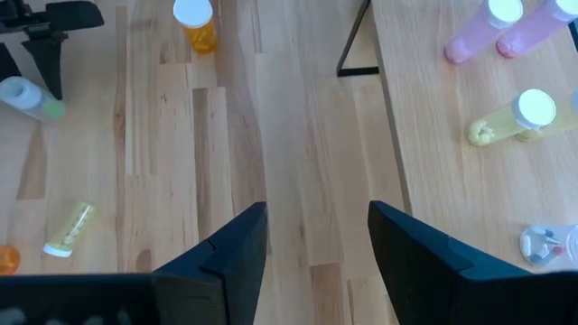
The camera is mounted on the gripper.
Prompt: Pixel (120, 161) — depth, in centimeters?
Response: Close to 36.8 centimeters.

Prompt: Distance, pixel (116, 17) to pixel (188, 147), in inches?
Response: Roughly 8.7 inches.

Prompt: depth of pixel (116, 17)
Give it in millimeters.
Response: Pixel (116, 17) sits about 409 millimeters away.

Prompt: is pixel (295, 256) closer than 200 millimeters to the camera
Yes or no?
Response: No

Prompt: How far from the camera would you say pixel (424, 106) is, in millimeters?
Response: I'd estimate 257 millimeters.

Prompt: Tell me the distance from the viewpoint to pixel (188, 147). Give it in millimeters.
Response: I'd estimate 379 millimeters.

